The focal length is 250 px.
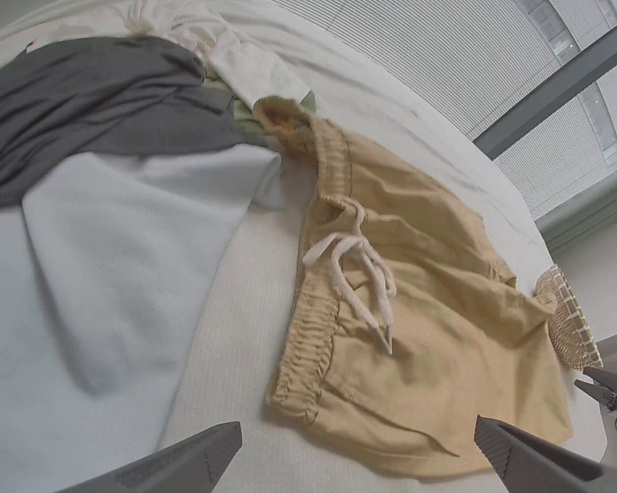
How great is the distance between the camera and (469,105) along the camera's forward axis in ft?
3.565

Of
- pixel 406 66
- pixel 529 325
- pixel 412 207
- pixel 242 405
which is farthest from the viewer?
pixel 406 66

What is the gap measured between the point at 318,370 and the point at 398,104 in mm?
666

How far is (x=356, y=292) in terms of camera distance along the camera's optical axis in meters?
0.188

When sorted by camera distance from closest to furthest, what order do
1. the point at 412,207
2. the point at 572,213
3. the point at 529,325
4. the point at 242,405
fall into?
the point at 242,405
the point at 412,207
the point at 529,325
the point at 572,213

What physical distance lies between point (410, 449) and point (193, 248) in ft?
0.646

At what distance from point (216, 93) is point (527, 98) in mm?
1549

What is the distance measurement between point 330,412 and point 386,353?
0.064 meters

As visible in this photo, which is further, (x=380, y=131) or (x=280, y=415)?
(x=380, y=131)

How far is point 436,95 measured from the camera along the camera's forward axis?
1.086 meters

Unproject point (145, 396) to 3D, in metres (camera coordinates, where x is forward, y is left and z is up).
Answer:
(0.100, 0.083, -0.067)

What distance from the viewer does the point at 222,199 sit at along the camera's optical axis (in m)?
0.182

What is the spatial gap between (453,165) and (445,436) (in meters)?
0.583

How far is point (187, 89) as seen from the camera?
200 mm

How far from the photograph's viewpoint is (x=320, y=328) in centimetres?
15.7

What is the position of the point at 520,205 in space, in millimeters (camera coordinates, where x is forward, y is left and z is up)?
(966, -994, 248)

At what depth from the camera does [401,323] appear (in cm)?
19.7

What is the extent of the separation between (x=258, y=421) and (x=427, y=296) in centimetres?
19.0

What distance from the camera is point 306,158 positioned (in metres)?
0.277

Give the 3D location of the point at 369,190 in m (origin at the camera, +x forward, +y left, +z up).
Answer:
(0.219, -0.052, 0.051)

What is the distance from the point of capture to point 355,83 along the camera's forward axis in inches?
20.09

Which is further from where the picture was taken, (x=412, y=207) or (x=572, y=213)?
(x=572, y=213)
